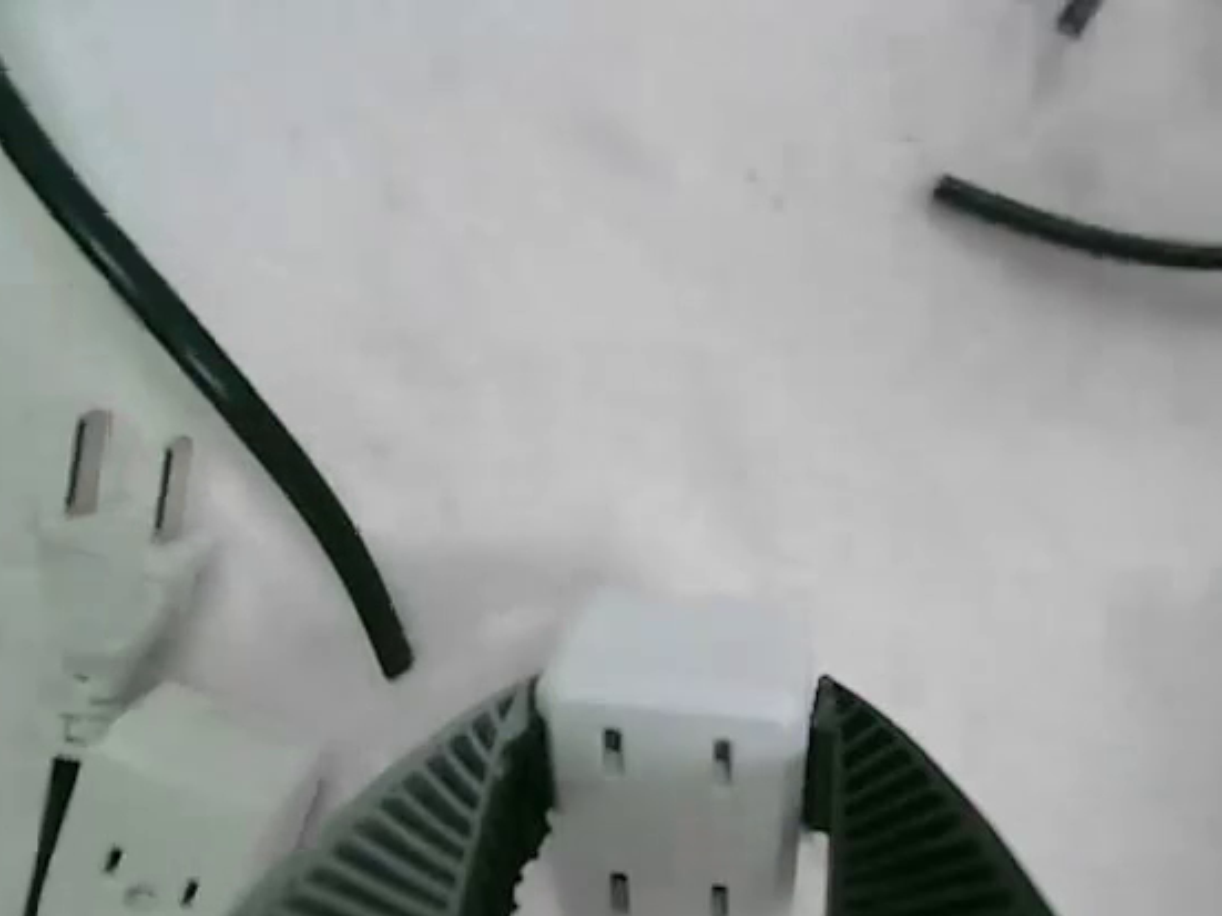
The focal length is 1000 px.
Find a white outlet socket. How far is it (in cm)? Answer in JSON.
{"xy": [675, 832], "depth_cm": 12.0}
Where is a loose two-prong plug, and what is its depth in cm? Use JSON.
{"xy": [116, 535], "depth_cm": 15.9}
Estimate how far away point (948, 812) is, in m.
0.10
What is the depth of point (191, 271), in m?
0.15
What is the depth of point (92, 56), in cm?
14.0
